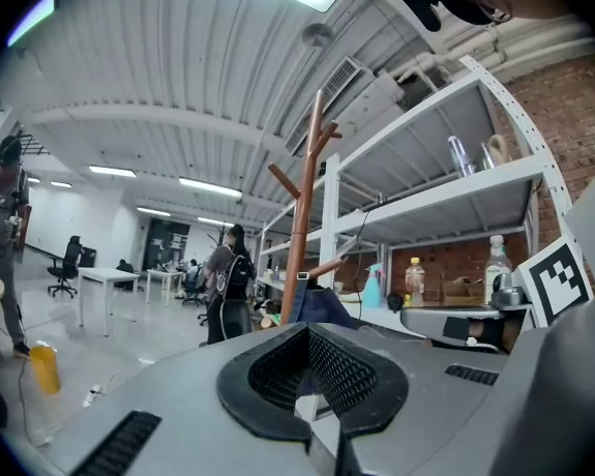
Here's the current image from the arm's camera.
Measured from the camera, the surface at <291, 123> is 175cm away.
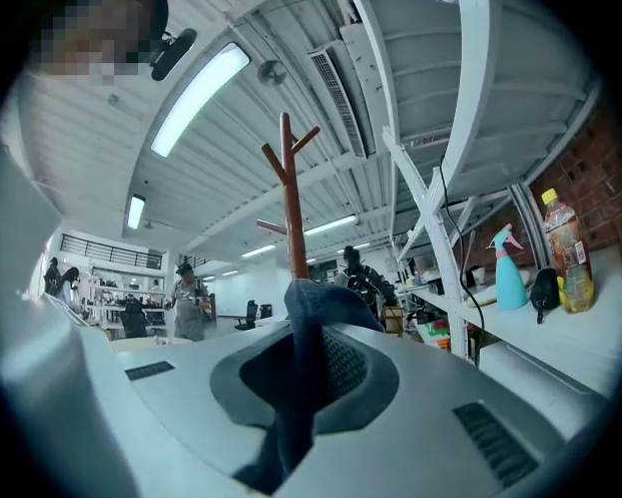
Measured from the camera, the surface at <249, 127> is 132cm away.
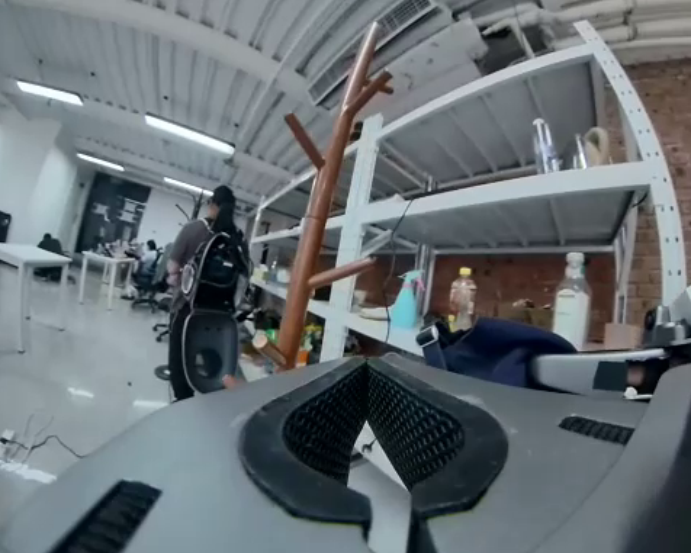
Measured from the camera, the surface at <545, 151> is 41cm away.
